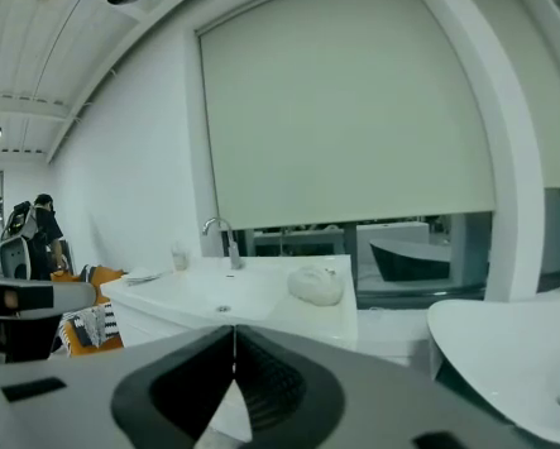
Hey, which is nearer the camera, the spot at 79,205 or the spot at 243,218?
the spot at 243,218
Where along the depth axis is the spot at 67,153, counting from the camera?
152 cm
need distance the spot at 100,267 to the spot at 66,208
149 cm
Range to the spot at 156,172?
106 cm
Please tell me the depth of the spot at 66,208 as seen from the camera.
161 cm
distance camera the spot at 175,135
99 cm
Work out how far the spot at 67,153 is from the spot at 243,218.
284 cm
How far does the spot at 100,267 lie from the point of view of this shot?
124 cm
